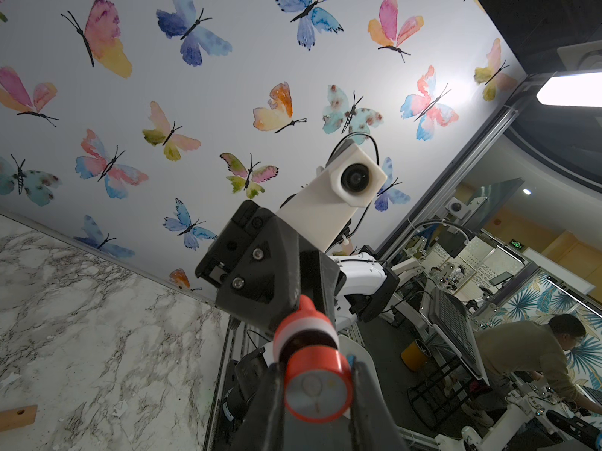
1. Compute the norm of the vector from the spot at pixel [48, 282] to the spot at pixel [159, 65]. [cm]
approx 46.6 cm
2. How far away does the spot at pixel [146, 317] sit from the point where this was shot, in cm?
I'd say 58.9 cm.
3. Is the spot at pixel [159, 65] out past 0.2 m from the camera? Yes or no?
yes
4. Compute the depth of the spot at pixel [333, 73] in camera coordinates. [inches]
22.5 in or so.
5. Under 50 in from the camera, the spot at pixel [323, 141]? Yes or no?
yes
